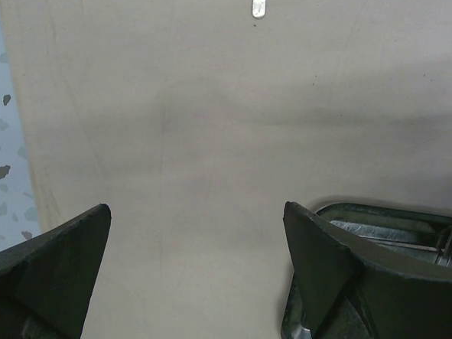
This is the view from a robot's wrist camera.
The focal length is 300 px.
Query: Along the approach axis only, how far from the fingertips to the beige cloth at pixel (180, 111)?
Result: 4.8 in
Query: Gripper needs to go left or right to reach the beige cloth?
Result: left
